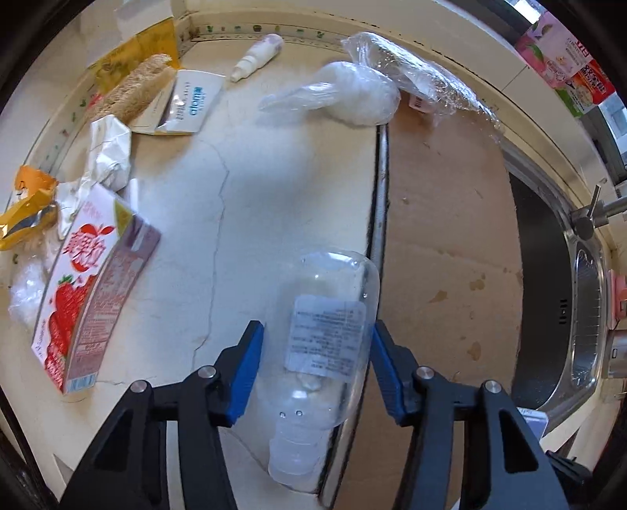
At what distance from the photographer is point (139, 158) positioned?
0.15 meters

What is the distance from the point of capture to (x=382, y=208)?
16.0cm

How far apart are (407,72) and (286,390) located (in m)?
0.23

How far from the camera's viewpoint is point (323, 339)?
4.27 inches

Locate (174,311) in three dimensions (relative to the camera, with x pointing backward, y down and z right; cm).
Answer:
(-13.4, 2.9, -8.8)

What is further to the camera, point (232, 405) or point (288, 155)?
point (288, 155)

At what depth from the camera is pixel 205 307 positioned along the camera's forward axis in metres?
0.14

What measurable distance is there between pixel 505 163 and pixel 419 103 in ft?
0.43

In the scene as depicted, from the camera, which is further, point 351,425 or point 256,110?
point 256,110

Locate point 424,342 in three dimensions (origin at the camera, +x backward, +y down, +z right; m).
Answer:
(-0.144, 0.052, 0.076)

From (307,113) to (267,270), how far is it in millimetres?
135

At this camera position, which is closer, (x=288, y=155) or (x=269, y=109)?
(x=269, y=109)

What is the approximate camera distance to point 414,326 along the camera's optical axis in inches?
5.72

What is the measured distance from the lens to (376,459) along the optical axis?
126 mm

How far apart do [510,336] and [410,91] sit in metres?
0.23

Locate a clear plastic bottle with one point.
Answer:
(329, 345)

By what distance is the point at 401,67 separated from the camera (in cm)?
12.7

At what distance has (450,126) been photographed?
0.19 m
